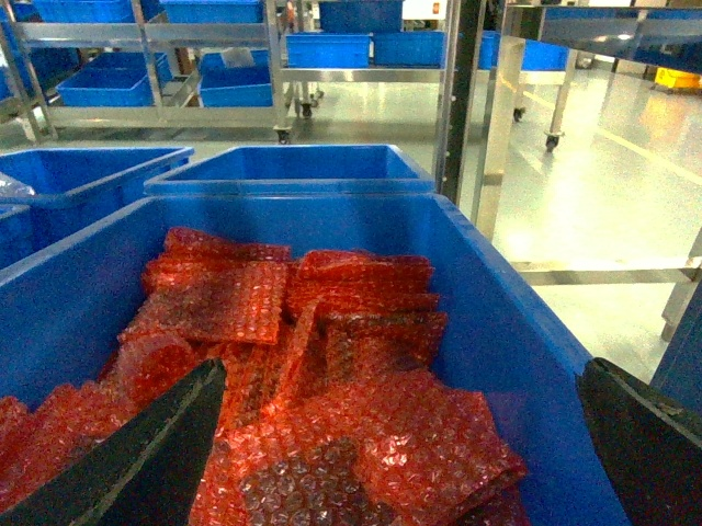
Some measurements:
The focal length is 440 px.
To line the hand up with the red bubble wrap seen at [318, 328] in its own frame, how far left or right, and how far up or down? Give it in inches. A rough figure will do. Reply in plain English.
The in-plane displacement from the gripper axis to the red bubble wrap seen at [318, 328] amounts to 2in left and 7in down.
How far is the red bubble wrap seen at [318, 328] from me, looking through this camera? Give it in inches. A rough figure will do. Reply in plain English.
The camera is separated from the red bubble wrap seen at [318, 328] by 15in.
